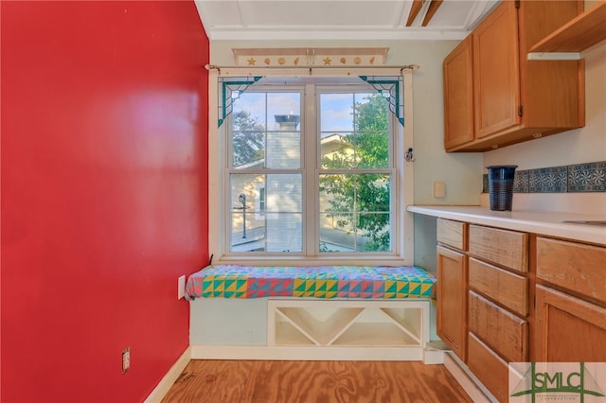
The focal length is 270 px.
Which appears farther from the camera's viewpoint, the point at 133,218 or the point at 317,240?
the point at 317,240

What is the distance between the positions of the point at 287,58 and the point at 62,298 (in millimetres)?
1997

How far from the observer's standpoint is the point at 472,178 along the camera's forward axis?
216cm

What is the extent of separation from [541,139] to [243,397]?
2257 millimetres

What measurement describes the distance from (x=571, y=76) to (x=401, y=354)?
6.08 ft

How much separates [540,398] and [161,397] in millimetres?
1737

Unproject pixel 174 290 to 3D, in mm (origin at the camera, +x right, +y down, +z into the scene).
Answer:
(-774, 540, 1649)

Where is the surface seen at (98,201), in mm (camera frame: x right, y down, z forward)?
(-776, 2, 1039)

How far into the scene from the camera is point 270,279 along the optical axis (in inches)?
71.1

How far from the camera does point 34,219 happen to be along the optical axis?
0.80 m

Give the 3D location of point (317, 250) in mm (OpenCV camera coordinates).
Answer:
(123, 407, 2283)

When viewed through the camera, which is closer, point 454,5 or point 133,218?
point 133,218

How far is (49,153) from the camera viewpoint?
2.76ft

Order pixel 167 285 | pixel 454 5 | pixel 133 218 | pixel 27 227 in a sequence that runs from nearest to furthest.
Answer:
pixel 27 227 → pixel 133 218 → pixel 167 285 → pixel 454 5

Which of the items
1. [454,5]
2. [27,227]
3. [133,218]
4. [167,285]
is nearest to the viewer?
[27,227]

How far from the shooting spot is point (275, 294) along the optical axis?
1793 mm

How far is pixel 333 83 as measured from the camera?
7.43 feet

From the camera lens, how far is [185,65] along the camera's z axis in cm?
178

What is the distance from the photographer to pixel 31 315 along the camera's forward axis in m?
0.80

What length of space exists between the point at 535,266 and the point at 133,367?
174 centimetres

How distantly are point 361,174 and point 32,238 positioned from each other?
2004 millimetres

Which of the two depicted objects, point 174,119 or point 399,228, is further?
point 399,228

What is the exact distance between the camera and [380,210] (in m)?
2.30
